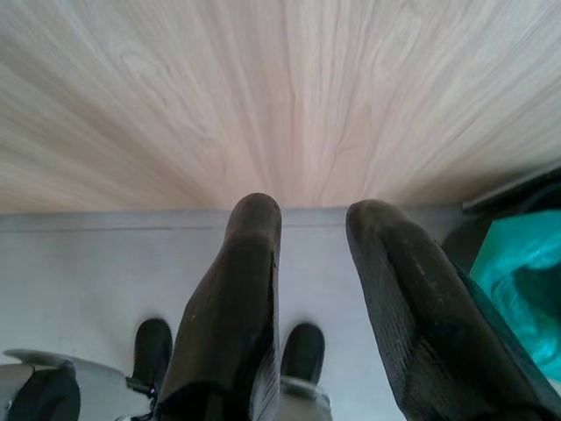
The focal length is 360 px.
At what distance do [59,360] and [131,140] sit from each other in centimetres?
22.6

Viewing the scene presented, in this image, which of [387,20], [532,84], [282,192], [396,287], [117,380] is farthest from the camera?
[282,192]

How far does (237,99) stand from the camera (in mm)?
274

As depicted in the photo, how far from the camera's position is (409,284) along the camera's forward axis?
0.205ft

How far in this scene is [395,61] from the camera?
228 millimetres

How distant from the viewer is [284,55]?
222 millimetres

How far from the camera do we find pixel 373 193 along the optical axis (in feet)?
1.837

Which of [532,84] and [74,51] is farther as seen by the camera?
[532,84]

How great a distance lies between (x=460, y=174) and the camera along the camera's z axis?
46.5 centimetres

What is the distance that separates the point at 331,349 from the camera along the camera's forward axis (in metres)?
0.631

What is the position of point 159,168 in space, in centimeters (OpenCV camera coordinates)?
(-14.8, -4.4, 43.3)

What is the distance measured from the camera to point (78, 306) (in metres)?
0.677

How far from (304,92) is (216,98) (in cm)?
6.9

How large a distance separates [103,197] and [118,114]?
1.112ft

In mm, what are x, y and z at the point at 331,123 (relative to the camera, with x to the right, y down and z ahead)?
(47, -73, 315)

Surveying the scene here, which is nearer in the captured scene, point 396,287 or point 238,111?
point 396,287

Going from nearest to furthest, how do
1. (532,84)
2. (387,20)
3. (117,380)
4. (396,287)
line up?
(396,287)
(387,20)
(532,84)
(117,380)

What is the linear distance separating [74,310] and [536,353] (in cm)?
74.7

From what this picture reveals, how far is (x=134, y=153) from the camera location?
1.255ft

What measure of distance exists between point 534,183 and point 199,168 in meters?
0.439

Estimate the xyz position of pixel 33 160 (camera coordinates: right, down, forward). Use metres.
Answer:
(-0.278, -0.050, 0.398)

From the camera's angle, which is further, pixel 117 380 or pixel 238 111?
pixel 117 380

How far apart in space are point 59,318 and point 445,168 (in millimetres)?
727
